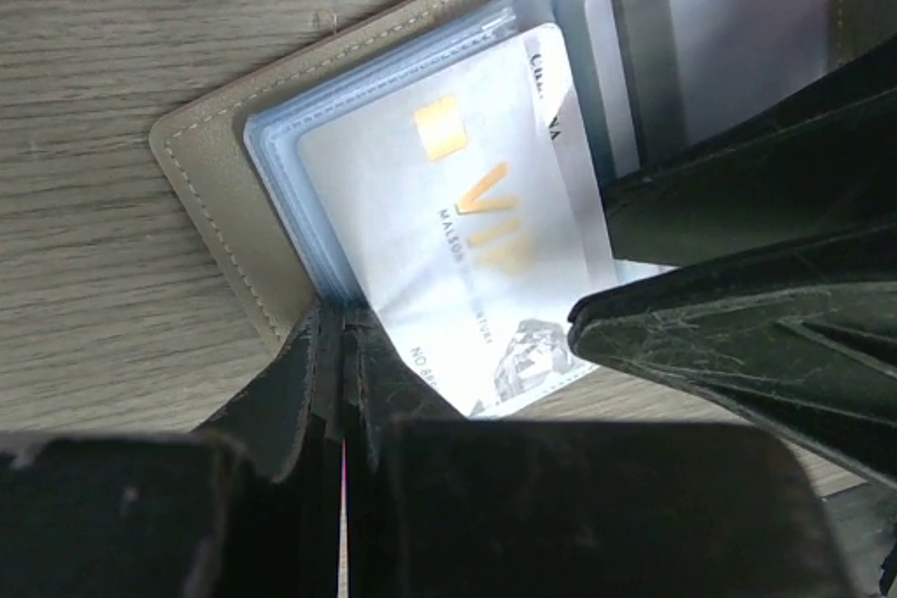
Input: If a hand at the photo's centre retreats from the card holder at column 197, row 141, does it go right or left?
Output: right
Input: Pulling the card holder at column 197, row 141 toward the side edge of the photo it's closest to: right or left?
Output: left
